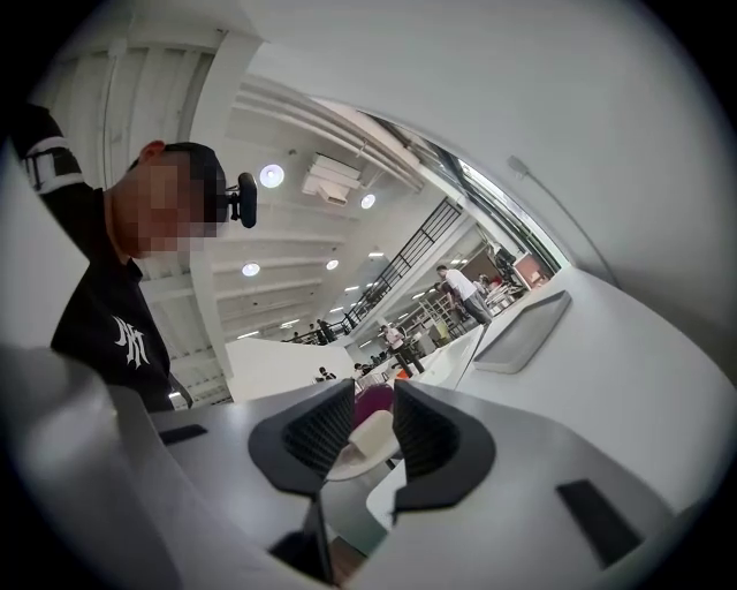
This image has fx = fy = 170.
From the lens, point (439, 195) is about 15 ft away.
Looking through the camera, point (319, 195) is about 13 ft away.
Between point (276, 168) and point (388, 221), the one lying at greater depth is point (388, 221).
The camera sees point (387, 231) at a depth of 18 ft.
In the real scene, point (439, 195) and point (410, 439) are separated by 19 ft, point to point.
